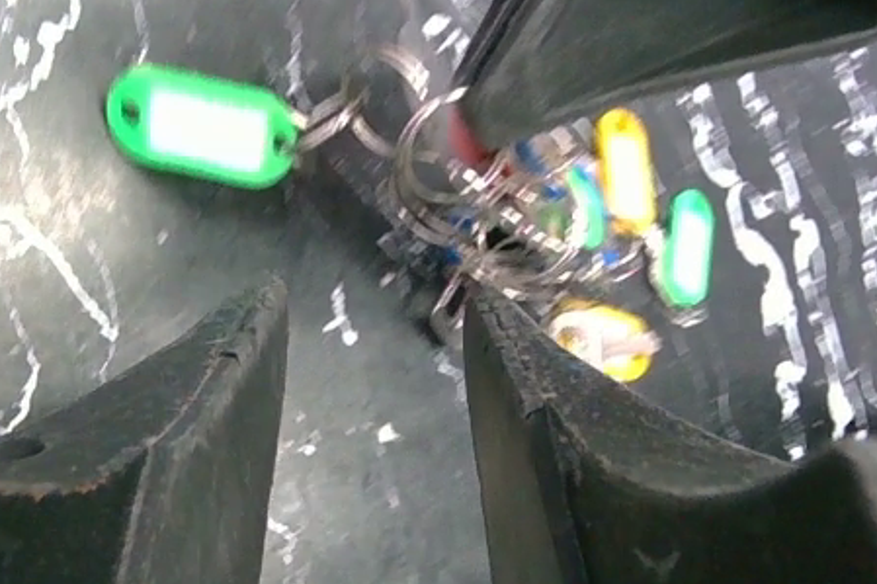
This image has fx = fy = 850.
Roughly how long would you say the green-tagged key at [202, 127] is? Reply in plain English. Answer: 48 mm.
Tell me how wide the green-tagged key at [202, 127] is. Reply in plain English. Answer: 24 mm or so.
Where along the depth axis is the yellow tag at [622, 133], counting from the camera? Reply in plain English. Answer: Depth: 307 mm.
